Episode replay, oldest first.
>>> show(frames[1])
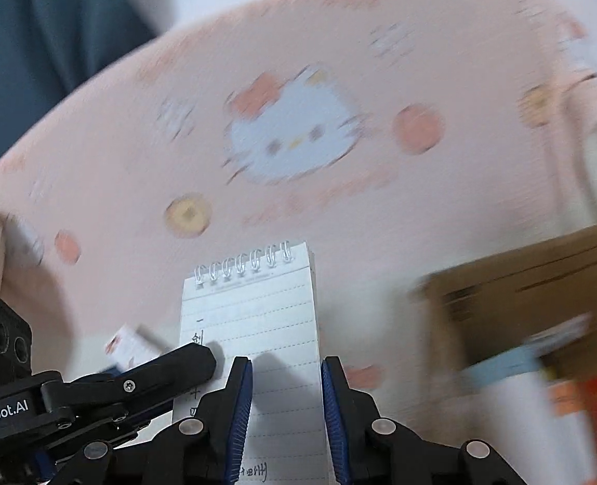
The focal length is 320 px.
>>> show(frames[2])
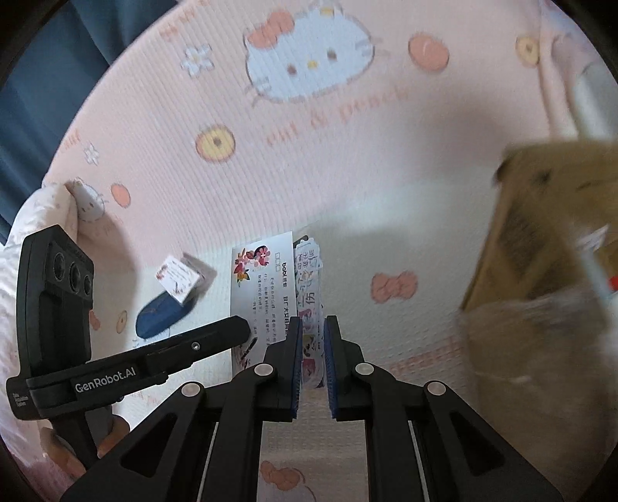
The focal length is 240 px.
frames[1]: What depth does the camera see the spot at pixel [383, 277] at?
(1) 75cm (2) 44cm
(2)
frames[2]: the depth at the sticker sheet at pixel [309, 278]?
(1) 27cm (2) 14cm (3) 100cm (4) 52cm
(2)
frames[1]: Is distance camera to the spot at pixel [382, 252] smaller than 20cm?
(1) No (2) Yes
(1)
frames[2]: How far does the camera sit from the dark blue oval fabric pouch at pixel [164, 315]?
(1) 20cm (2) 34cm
(2)
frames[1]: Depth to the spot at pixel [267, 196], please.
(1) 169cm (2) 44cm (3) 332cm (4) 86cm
(2)
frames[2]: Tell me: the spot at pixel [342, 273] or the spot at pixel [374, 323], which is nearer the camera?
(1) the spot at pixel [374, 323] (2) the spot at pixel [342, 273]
(1)
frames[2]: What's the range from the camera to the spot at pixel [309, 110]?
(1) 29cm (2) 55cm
(1)
